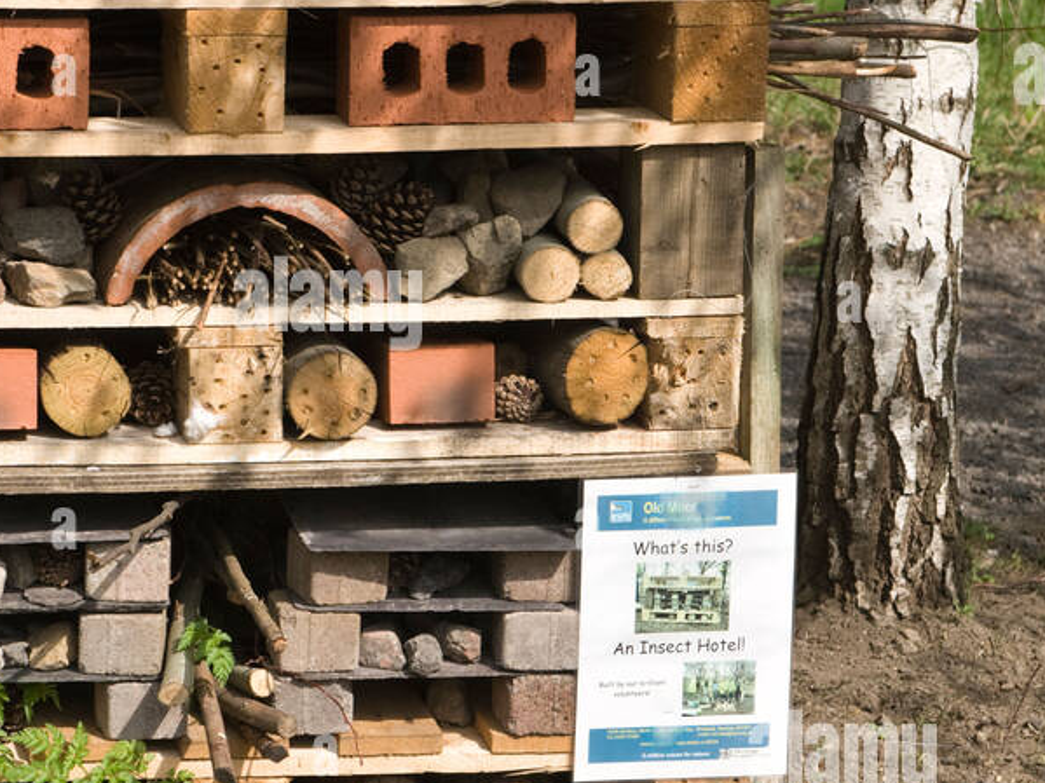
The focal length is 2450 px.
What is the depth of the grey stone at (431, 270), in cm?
465.2
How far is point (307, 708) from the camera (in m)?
4.832
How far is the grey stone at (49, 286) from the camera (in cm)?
451.2
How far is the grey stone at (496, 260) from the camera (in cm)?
467.2
